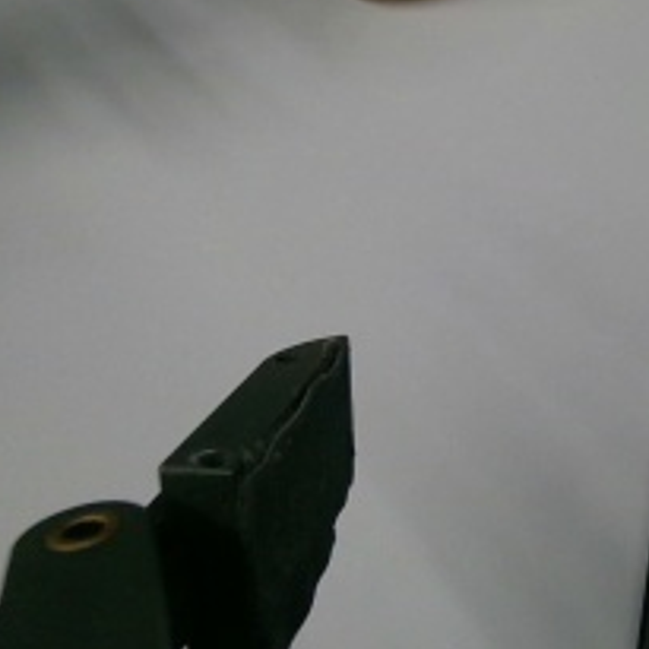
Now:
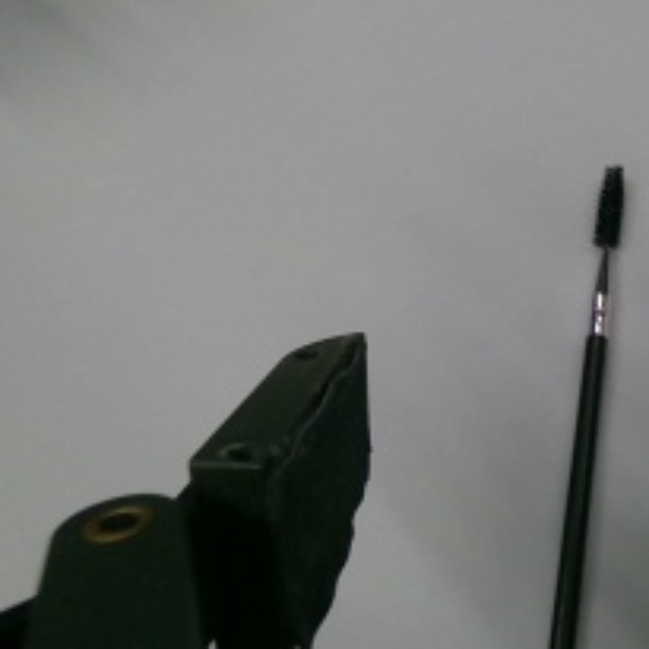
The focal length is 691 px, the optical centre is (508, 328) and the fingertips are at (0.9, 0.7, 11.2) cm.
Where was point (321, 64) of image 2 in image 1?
[420, 142]
